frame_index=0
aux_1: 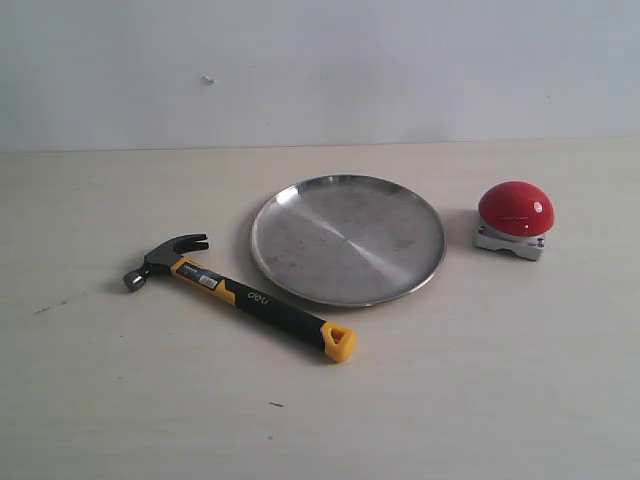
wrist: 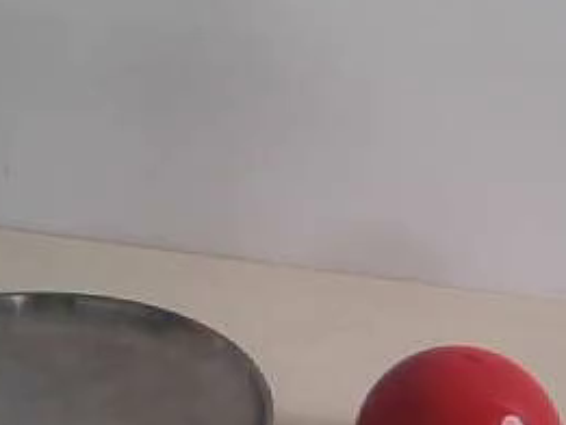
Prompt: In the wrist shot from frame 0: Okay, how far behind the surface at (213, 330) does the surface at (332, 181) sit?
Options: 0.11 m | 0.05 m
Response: 0.11 m

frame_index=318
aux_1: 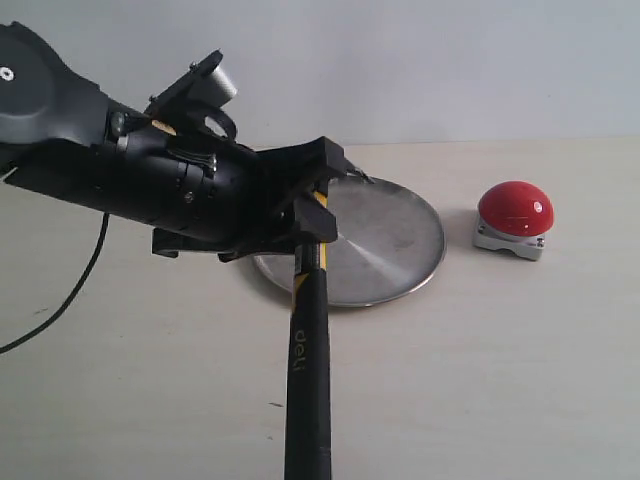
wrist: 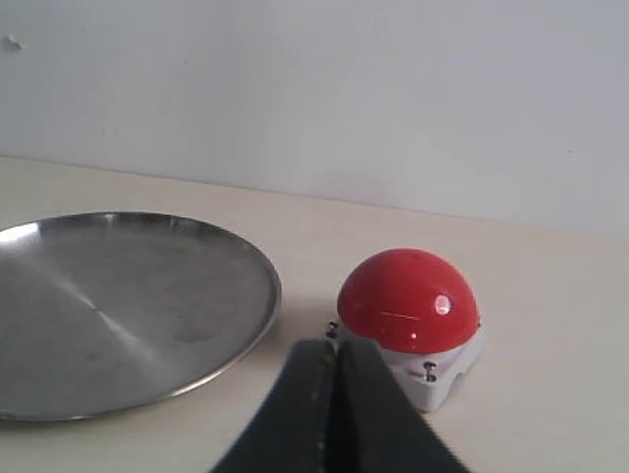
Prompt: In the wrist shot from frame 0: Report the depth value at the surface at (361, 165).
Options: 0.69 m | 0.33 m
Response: 0.69 m

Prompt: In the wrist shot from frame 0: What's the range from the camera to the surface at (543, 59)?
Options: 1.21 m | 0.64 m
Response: 0.64 m

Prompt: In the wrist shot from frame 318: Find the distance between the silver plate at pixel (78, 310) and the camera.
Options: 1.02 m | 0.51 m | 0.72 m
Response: 0.51 m

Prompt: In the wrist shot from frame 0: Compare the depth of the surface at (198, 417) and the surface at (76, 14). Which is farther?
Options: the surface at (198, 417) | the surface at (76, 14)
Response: the surface at (76, 14)

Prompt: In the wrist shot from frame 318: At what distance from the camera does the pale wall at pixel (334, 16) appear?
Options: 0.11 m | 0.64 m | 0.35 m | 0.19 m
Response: 0.64 m

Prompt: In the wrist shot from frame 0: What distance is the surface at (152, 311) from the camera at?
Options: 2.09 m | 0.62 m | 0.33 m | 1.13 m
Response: 0.62 m

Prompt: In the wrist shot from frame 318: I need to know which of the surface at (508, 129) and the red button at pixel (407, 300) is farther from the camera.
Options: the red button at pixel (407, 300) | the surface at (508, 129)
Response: the surface at (508, 129)

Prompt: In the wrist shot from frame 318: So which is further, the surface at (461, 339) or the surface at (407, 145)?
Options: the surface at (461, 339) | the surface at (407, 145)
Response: the surface at (407, 145)

